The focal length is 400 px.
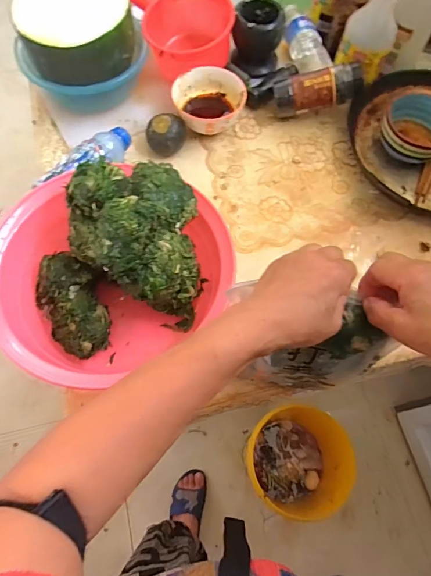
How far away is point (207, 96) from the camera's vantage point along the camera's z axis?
0.779m

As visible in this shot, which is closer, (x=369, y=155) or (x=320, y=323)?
(x=320, y=323)

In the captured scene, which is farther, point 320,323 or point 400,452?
point 400,452

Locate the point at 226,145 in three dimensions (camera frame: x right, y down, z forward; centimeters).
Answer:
(2.2, -27.4, 76.5)

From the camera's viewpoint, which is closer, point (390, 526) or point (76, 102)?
point (76, 102)

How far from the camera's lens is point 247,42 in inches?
30.20

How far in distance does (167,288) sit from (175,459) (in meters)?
0.900

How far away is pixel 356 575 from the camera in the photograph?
1.150 meters

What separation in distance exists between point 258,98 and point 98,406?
2.343 ft

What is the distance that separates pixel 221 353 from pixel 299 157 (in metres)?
0.575

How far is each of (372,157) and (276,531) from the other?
3.540ft

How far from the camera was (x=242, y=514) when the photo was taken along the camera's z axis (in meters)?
1.198

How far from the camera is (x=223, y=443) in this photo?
4.213 feet

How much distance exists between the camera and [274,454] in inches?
47.71

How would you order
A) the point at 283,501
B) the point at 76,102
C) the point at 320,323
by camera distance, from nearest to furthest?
the point at 320,323, the point at 76,102, the point at 283,501

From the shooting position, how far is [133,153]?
2.392 feet

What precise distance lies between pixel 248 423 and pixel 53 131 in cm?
101.8

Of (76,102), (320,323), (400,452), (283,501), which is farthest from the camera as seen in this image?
(400,452)

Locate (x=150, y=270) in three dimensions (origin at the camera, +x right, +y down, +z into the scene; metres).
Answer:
(-0.081, -0.022, 0.495)

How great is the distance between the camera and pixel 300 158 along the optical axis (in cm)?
75.4

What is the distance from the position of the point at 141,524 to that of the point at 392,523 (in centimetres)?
76.0

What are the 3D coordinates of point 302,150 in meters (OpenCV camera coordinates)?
(0.168, -0.263, 0.763)

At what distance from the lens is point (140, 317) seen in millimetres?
608
